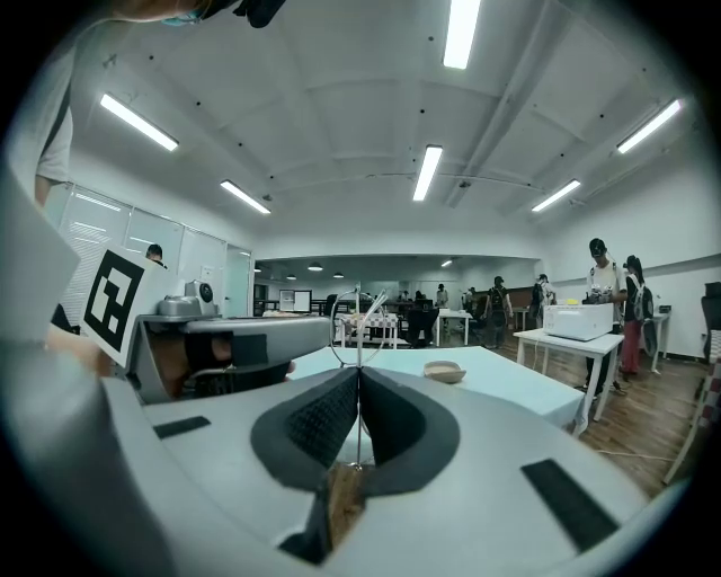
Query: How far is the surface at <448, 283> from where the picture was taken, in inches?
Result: 197.7 in, roughly.
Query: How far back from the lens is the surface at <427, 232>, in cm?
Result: Looks like 375.2 cm.
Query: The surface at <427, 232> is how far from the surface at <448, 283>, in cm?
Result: About 212.4 cm, straight-line.
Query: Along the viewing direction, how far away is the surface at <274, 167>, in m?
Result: 2.766 m from the camera.
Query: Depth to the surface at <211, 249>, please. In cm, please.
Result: Roughly 285.4 cm.
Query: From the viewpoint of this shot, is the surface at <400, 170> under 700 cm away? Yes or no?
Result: Yes.
